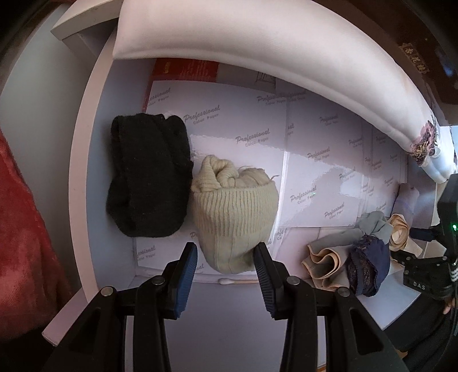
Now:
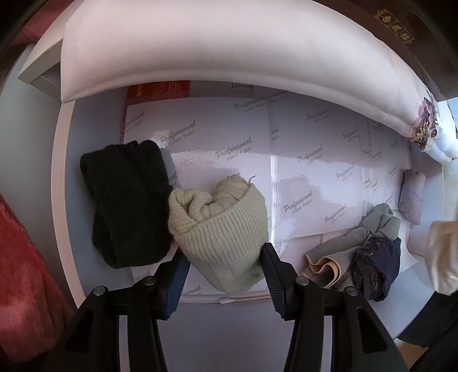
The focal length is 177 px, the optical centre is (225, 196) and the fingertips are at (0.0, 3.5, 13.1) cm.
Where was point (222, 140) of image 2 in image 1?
[243, 127]
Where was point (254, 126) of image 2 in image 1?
[273, 119]
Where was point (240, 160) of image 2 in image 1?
[257, 148]
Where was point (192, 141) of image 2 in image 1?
[215, 124]
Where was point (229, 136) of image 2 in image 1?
[249, 124]
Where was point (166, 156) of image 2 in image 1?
[189, 134]
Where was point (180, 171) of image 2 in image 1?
[199, 150]
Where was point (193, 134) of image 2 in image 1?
[217, 118]
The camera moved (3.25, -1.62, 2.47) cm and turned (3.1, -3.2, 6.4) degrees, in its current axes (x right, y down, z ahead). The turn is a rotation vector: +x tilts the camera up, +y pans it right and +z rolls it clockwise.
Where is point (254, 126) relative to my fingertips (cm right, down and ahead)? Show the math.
Same point in image 1: (273, 119)
Lens distortion: too large to triangulate
Estimated depth: about 17.0 cm
Right of the camera: about 2.9 cm
Down from the camera: about -7.2 cm
From the fingertips = (right, down, depth) - fingertips = (2.9, -7.2, 17.0) - (0.0, 3.5, 13.1) = (2.9, -10.7, 3.9) cm
Between the fingers? no
